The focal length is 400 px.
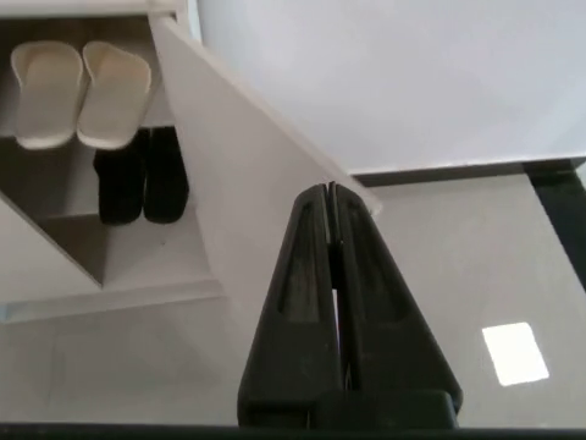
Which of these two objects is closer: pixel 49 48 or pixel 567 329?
pixel 49 48

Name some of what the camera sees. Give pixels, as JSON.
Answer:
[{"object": "door", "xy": [265, 182]}]

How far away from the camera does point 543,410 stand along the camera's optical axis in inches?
42.31

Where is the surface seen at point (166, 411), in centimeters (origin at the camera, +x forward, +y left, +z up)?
(99.3, 31.3, -47.4)

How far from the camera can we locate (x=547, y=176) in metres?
1.35

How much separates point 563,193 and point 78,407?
1.59 metres

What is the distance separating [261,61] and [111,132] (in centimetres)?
35.9

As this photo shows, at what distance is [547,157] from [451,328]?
0.69 meters

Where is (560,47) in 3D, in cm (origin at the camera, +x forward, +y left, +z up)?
(88.7, -60.9, 39.3)

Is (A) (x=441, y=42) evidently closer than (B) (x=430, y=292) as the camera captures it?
Yes

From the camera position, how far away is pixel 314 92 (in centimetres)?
89.5

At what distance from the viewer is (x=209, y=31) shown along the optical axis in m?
0.71

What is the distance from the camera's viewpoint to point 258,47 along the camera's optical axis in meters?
0.76

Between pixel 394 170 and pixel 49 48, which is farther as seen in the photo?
pixel 394 170

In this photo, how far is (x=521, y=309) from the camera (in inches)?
46.36

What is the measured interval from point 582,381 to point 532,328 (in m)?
0.19

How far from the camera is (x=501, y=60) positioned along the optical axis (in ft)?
2.94

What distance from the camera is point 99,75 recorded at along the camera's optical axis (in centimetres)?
58.3
